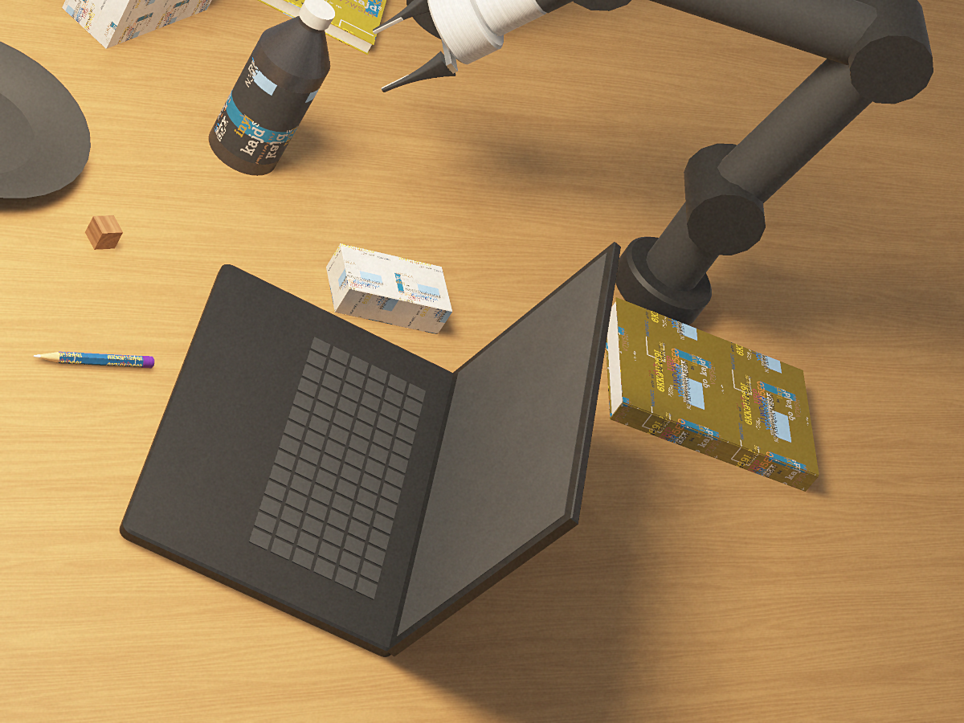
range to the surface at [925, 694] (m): 2.0
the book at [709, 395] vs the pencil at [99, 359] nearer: pencil
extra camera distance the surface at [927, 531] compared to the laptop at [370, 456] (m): 0.3
